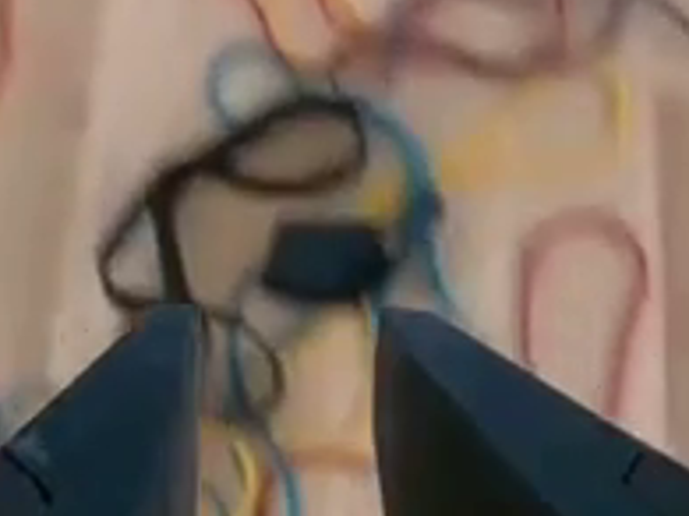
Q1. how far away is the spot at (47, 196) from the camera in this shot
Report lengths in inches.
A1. 14.7 in.

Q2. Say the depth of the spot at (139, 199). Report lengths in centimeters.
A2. 35.8 cm.

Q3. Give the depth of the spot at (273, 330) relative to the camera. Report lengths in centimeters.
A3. 33.8 cm.

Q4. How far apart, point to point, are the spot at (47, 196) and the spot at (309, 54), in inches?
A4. 3.8 in.

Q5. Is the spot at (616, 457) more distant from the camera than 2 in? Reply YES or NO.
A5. YES.

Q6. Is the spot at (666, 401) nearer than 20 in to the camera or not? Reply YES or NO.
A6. YES.

